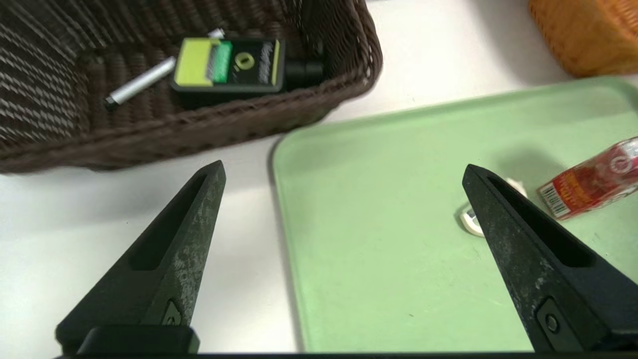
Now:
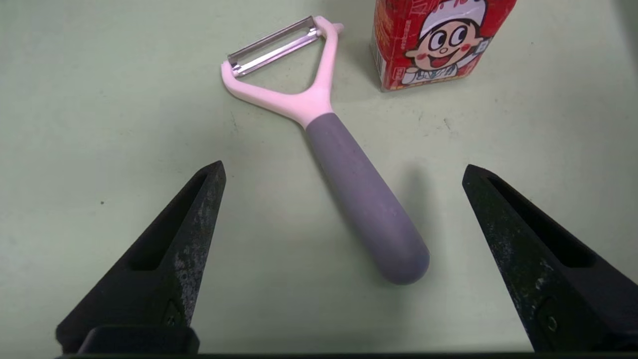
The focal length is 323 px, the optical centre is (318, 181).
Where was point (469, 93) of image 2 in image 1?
[604, 216]
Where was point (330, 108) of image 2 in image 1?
hidden
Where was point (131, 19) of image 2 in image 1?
[383, 185]
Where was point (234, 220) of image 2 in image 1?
[497, 313]
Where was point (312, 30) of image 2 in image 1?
hidden
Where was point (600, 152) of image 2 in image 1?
out of view
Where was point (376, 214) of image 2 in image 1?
hidden
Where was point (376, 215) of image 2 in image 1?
hidden
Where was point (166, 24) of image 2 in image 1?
[407, 187]
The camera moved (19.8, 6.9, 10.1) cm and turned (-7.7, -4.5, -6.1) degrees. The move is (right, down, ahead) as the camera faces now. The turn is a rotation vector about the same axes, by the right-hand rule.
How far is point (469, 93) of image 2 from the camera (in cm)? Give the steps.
In image 1: (604, 216)
Lens distortion: small
Corrected for the turn = (604, 216) rotated by (7.7, 4.5, 6.1) degrees = (645, 207)
Parallax in x = 645 - 469 = 176 px
Pixels from centre = 645 - 318 = 327 px
Depth = (focal length · move right - pixels from centre · move ahead) / parallax = (323 · 19.8 - 327 · 10.1) / 176 = (6395.4 - 3302.7) / 176 = 3092.7 / 176 = 17.6 cm
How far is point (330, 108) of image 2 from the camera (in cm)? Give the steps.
In image 1: hidden, so can't triangulate
Depth ≈ 15.9 cm
